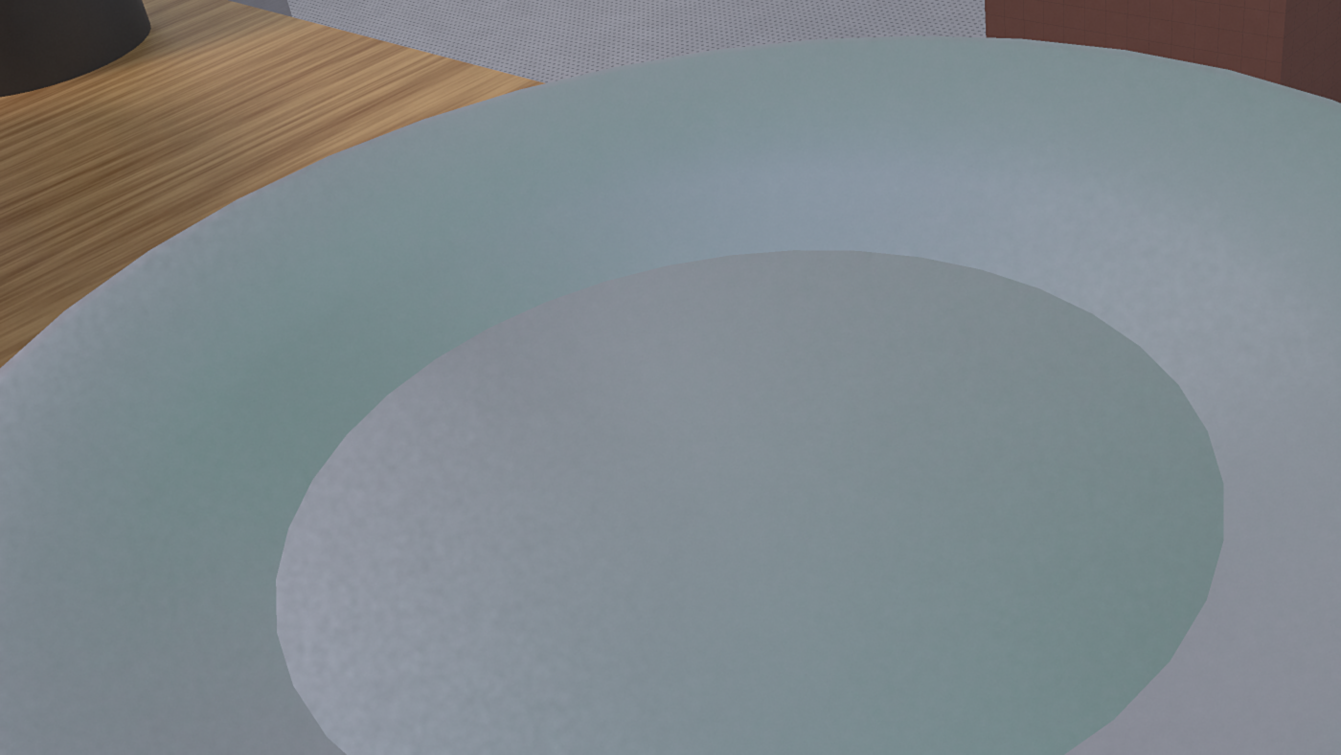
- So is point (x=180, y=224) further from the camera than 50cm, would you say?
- Nope
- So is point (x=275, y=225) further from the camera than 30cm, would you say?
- Nope
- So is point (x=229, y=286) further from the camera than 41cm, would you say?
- Nope
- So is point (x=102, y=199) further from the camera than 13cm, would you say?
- Yep
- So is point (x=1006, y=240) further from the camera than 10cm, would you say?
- Yep
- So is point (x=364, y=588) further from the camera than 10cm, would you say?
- Yep
